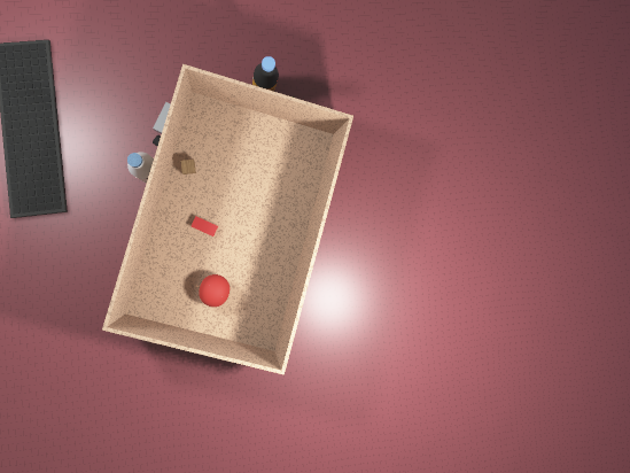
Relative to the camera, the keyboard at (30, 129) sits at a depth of 1.43 metres.
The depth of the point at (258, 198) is 1.52 metres.
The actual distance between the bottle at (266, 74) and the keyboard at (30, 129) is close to 0.61 metres.
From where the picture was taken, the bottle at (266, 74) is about 1.33 metres away.
